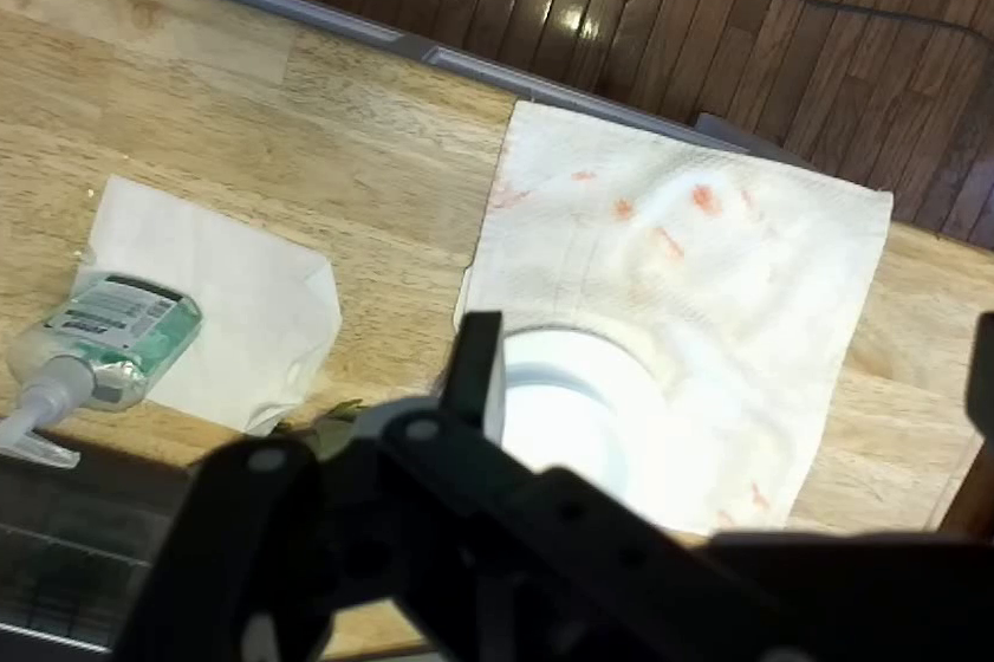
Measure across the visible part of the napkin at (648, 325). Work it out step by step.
True size ≈ 27.0 cm
Edges: (468, 278), (837, 375)
Apparent size = √((837 - 468)² + (375 - 278)²) = 382 px
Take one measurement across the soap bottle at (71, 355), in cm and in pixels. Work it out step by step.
True size ≈ 6.6 cm
Edges: (39, 323), (124, 408)
Apparent size = √((124 - 39)² + (408 - 323)²) = 120 px
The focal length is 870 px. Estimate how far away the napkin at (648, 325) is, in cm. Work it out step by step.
Depth = focal length × true size / apparent size = 870 × 27.0 / 382 = 61.5 cm
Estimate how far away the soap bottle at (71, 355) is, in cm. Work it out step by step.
Depth = focal length × true size / apparent size = 870 × 6.6 / 120 = 47.9 cm
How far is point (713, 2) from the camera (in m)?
1.45
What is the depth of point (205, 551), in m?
0.09
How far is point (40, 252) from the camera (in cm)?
56.2
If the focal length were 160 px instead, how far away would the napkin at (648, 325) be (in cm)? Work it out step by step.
Depth = focal length × true size / apparent size = 160 × 27.0 / 382 = 11.3 cm
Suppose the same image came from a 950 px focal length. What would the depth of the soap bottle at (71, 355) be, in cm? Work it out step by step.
Depth = focal length × true size / apparent size = 950 × 6.6 / 120 = 52.2 cm
